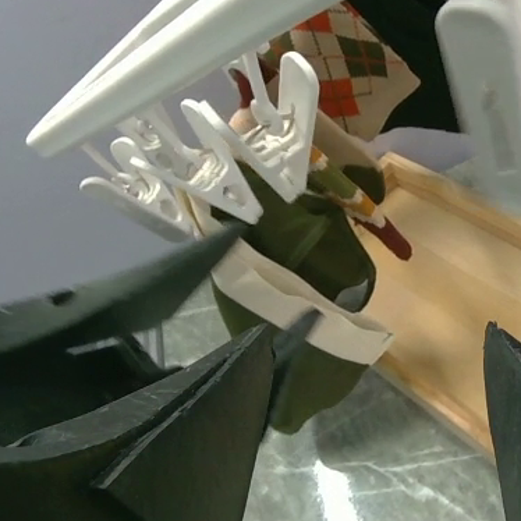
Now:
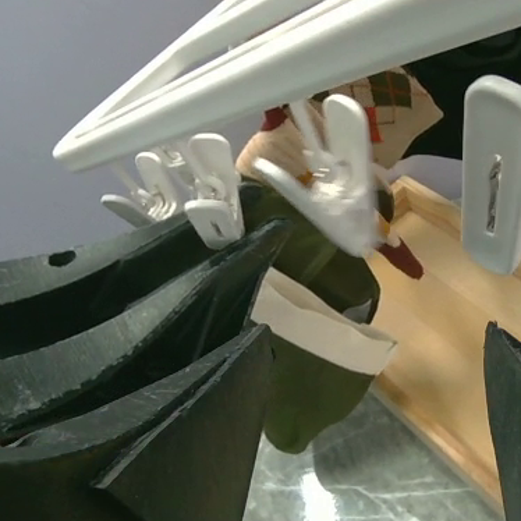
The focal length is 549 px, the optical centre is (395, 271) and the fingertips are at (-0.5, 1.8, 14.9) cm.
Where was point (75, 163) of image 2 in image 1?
[49, 148]
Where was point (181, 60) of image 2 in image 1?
[144, 34]
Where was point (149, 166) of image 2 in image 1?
[125, 151]
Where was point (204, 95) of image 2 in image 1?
[161, 56]
